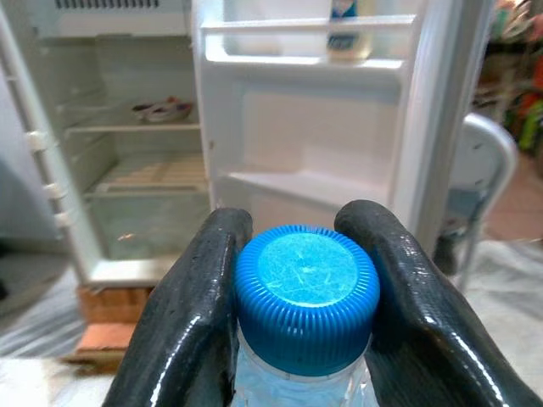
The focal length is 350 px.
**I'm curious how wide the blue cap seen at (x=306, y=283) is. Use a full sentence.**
In reality, the blue cap seen at (x=306, y=283) is 1.1 inches wide.

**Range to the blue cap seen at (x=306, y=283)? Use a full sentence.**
The distance between the camera and the blue cap seen at (x=306, y=283) comes out to 2.6 inches.

